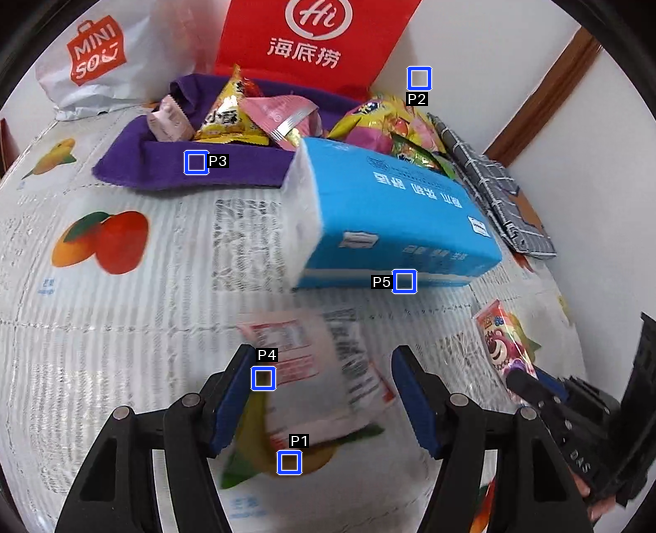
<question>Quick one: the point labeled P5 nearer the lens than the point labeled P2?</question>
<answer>yes</answer>
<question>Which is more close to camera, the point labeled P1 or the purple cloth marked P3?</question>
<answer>the point labeled P1</answer>
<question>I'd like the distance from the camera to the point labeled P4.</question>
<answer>11.1 cm</answer>
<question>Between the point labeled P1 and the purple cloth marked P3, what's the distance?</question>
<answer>18.4 cm</answer>
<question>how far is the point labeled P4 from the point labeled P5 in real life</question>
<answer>11.1 cm</answer>
